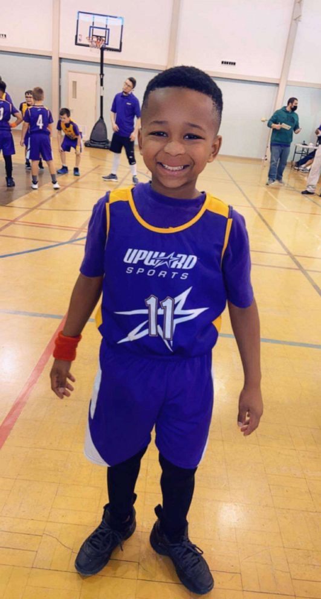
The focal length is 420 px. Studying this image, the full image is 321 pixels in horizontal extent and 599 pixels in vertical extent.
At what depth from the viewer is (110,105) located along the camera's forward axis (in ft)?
50.0

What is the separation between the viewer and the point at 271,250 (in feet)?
16.8

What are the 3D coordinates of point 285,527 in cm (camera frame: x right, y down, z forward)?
(51, 92, 171)

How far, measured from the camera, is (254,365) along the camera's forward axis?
132 cm

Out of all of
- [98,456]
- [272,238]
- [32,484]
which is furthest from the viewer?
[272,238]

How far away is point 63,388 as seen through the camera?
145cm

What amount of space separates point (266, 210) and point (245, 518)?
6.20m

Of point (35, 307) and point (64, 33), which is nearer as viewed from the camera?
point (35, 307)

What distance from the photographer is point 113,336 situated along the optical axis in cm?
124

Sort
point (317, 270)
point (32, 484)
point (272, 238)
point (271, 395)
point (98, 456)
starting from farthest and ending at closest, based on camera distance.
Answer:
1. point (272, 238)
2. point (317, 270)
3. point (271, 395)
4. point (32, 484)
5. point (98, 456)

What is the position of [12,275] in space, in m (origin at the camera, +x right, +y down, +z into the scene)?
(-1.31, -0.21, 3.73)

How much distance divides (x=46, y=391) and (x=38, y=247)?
2.47 meters

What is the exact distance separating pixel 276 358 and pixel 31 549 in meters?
1.90

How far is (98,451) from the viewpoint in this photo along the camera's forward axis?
1.36 metres

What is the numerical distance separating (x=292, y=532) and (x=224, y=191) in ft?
24.9

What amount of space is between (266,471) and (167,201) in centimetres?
142

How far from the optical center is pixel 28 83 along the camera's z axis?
601 inches

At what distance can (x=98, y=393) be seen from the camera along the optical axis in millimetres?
1318

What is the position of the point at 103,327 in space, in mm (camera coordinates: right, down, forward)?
(-172, 85, 1274)

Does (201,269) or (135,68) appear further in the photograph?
(135,68)

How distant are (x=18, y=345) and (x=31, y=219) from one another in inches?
122

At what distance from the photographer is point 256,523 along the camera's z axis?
1714 mm

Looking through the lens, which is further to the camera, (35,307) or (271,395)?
(35,307)
